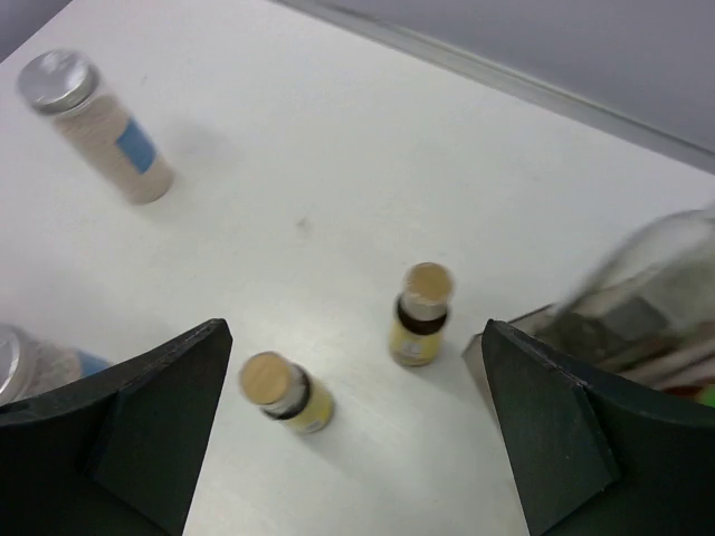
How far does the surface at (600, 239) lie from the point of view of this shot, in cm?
41.8

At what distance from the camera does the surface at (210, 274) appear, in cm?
42.8

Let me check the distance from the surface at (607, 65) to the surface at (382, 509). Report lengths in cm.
47.8

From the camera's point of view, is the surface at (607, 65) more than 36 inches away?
Nope

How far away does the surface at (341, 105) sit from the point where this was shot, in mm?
501

